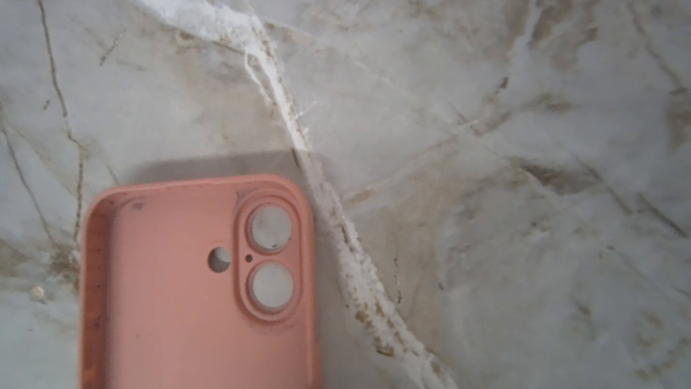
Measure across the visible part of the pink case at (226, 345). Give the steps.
True span ≈ 7.8 cm
Edge pixels: (81, 345), (317, 345)
Apparent span = 317 − 81 = 236 px
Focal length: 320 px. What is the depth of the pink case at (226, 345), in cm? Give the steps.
Distance from the camera = focal length × true span / apparent span = 320 × 7.8 / 236 = 10.6 cm
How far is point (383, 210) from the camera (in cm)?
10.4
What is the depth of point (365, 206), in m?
0.105
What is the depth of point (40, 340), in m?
0.113
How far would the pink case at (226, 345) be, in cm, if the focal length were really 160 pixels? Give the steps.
Distance from the camera = focal length × true span / apparent span = 160 × 7.8 / 236 = 5.3 cm
